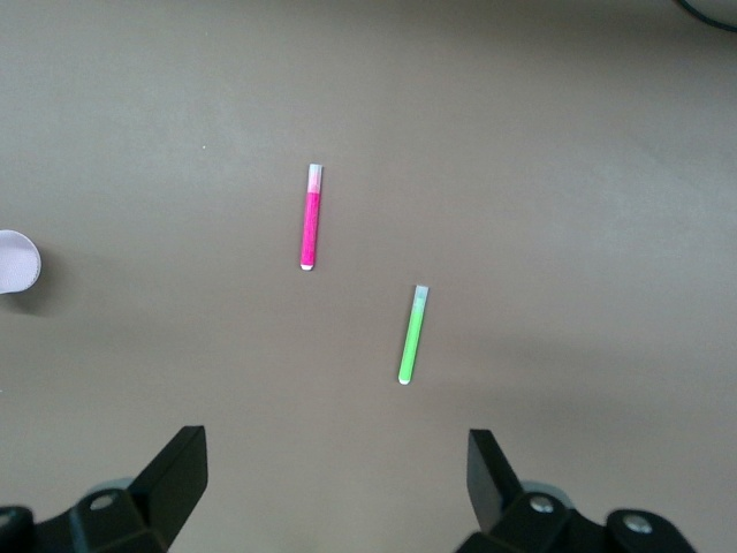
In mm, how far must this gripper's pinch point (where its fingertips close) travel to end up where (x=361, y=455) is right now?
485

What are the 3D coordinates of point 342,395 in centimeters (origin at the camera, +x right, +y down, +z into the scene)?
(-3.9, 15.9, 60.2)

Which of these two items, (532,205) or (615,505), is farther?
(615,505)

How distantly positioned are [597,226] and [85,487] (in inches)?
30.98

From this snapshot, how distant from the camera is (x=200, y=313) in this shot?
1.943 feet

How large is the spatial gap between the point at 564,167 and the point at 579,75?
11.2 cm

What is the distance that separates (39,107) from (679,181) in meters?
0.819

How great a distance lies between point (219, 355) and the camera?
0.599 metres

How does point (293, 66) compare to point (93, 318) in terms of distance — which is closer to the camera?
point (293, 66)

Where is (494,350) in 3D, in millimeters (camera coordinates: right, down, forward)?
(163, 96, 590)

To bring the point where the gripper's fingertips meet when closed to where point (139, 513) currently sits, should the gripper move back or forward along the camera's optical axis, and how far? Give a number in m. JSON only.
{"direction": "back", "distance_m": 0.053}

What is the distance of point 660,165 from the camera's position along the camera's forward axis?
0.556 meters

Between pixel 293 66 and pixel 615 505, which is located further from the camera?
pixel 615 505

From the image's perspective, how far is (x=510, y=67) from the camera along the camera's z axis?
21.48 inches

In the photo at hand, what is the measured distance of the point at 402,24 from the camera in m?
0.542

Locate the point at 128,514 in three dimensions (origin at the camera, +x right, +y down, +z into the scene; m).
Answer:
(-0.057, 0.056, 0.104)

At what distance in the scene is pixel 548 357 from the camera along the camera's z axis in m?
0.590

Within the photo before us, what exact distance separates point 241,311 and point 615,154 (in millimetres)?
520

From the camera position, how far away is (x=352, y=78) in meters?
0.551

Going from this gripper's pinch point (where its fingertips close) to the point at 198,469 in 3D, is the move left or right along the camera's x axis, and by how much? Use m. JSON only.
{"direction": "left", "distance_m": 0.046}

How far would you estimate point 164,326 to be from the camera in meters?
0.596

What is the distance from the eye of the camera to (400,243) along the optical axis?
575 millimetres

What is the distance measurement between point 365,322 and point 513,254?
210mm

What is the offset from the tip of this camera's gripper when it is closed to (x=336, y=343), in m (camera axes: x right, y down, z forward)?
(-0.035, 0.027, 0.430)

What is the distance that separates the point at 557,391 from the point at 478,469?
52.1cm
